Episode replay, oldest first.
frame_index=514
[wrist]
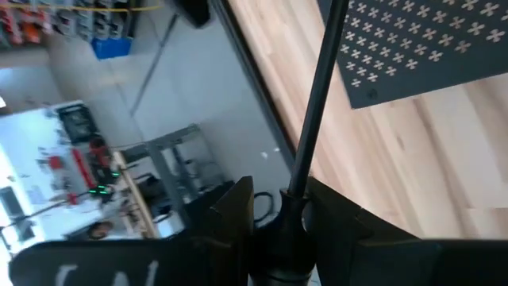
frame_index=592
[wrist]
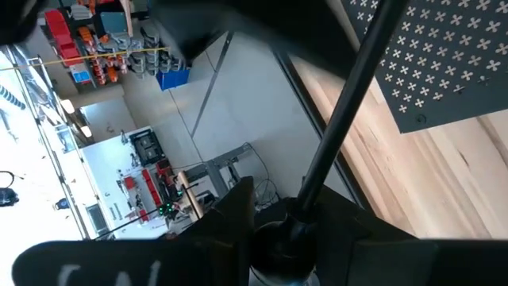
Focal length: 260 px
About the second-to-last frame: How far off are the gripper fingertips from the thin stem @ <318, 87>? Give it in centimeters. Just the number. 4.7
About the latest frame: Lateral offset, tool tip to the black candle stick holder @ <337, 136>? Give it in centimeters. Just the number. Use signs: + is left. -1.3
